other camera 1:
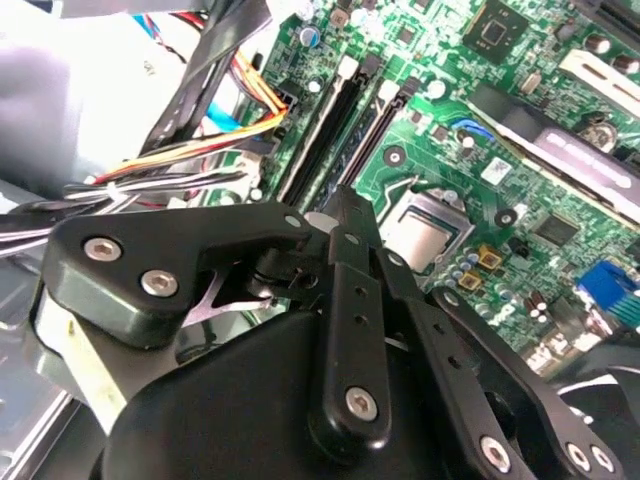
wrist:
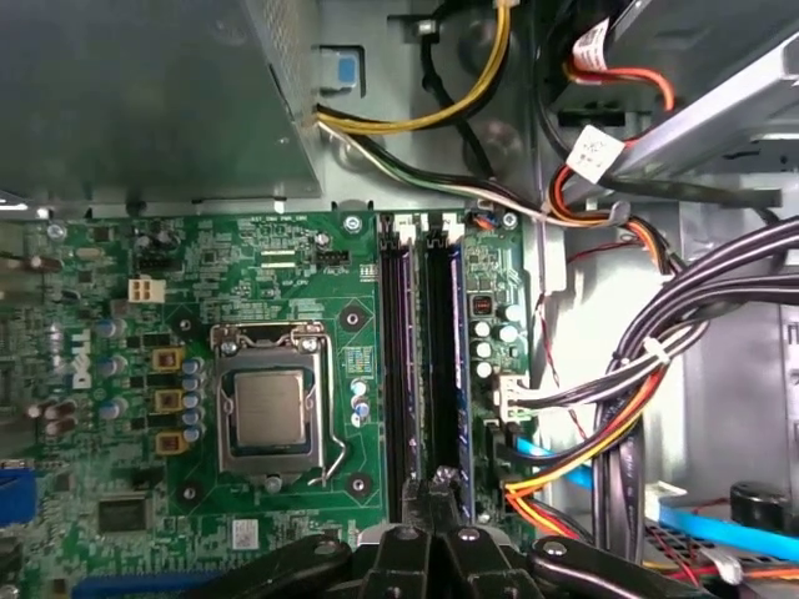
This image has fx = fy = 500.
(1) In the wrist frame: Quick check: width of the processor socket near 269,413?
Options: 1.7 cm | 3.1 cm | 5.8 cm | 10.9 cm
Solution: 3.1 cm
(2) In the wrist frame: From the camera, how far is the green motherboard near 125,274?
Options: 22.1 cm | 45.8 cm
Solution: 22.1 cm
